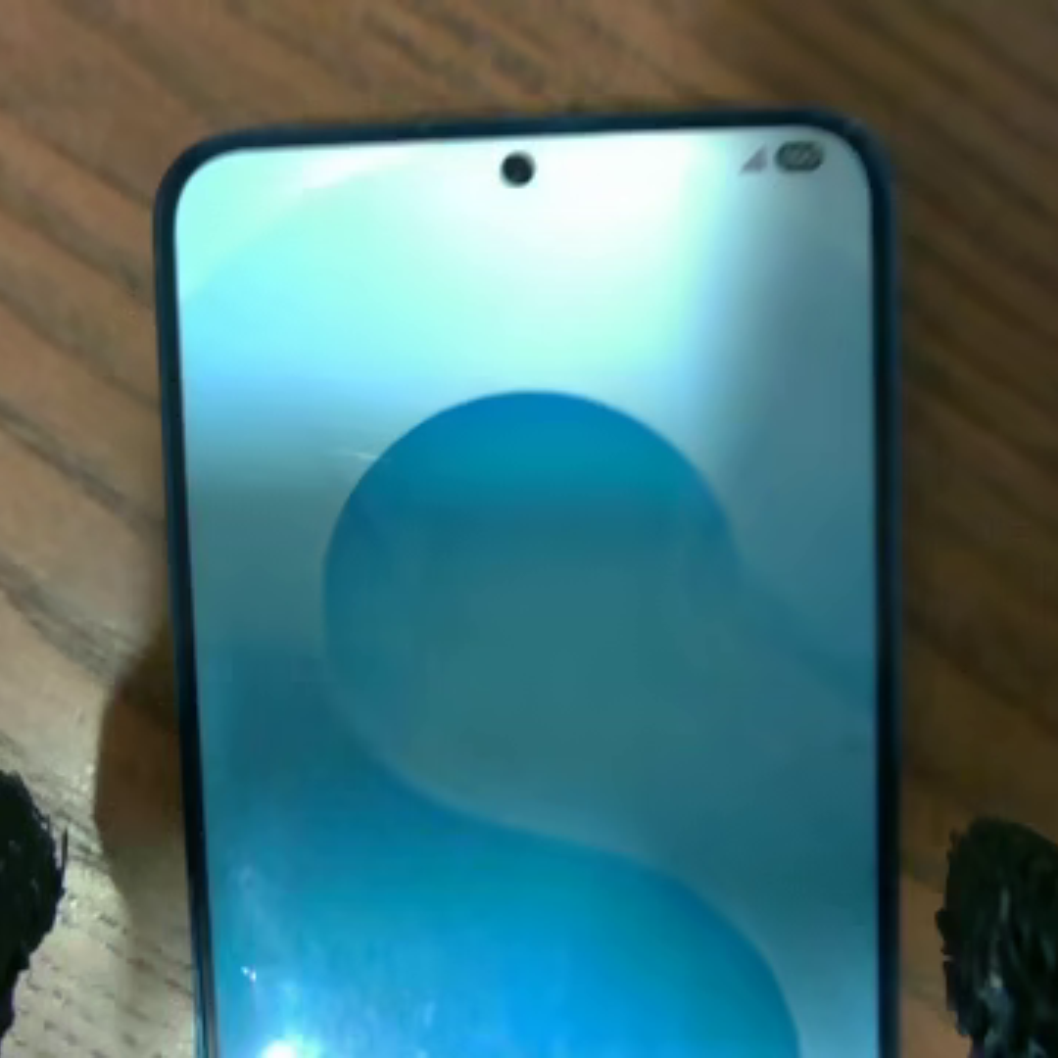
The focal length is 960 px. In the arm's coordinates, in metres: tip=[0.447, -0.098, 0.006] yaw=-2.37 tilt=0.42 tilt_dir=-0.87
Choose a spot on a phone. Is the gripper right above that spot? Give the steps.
Phone: at (527, 327)
Where the gripper would land: (487, 849)
Offset right in the picture ≈ 0.004 m
Offset up in the picture ≈ 0.054 m
Picture right, in the arm's axes = (cos(yaw), sin(yaw)) = (cos(-2.37), sin(-2.37)) = (-0.717, -0.697)
Picture up, in the arm's axes = (-sin(yaw), cos(yaw)) = (0.697, -0.717)
Move = offset right × picture right + offset up × picture up = 0.004 × (-0.717, -0.697) + 0.054 × (0.697, -0.717) = (0.035, -0.042) m
New position = tip + move = (0.447, -0.098) + (0.035, -0.042) = (0.482, -0.140) m
Length of the move = √(0.035² + (-0.042)²) = 0.055 m
Lined up (within 0.02 m)? 0.055 ≥ 0.02, so no
